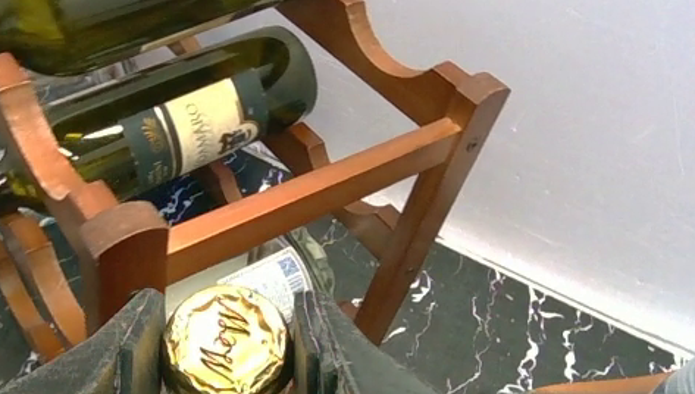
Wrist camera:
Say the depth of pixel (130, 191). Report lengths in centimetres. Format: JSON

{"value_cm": 39.6}

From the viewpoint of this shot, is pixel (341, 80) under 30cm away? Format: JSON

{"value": false}

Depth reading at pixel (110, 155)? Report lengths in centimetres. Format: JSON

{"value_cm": 37.6}

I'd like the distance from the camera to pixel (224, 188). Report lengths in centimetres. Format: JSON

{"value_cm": 57.9}

